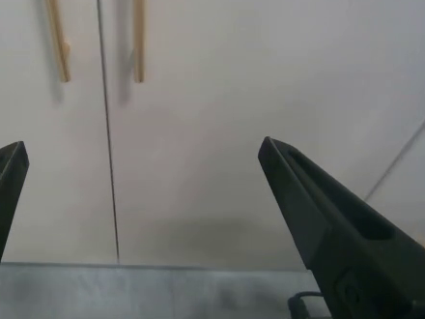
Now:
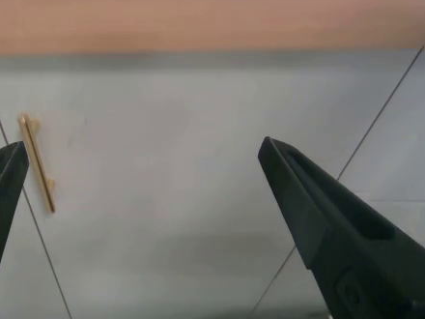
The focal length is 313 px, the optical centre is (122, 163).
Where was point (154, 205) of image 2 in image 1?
[262, 94]
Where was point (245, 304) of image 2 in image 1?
hidden
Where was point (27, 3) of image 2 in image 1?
out of view
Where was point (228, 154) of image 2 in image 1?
[380, 5]
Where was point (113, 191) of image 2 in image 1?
[220, 69]
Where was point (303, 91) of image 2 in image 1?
out of view
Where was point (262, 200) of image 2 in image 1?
[392, 90]
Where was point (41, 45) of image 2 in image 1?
out of view
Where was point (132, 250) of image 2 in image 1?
[214, 171]
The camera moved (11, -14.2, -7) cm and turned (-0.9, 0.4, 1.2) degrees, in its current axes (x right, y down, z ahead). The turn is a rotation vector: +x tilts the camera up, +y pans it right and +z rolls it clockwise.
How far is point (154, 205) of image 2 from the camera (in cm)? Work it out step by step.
Same point in image 1: (262, 94)
Lens distortion: small
With the camera's turn undone = (262, 94) rotated by (0.9, -0.4, -1.2) degrees = (258, 86)
Shift in y = 86 − 205 = -119 px
Pixels from centre = 86 − 163 = -77 px
Depth = (focal length × move down − pixels from centre × move ahead) ÷ shift = (313 × (-14.2) − (-77) × (-7)) ÷ (-119) = (-4444.6 − 539) ÷ (-119) = -4983.6 ÷ (-119) = 41.9 cm
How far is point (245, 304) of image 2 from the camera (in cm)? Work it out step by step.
Same point in image 1: hidden, so can't triangulate
Estimated depth ≈ 70.4 cm
